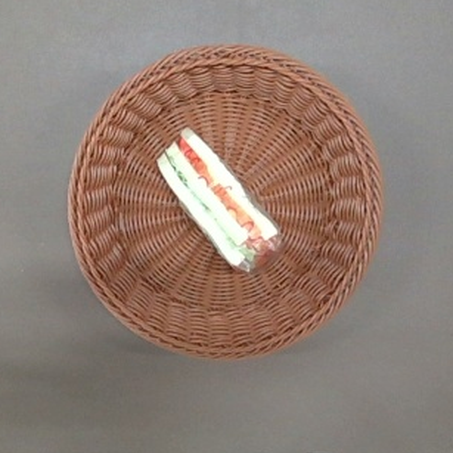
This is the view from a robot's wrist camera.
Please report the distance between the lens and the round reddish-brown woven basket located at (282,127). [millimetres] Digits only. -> 559
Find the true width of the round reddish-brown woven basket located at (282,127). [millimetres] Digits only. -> 291
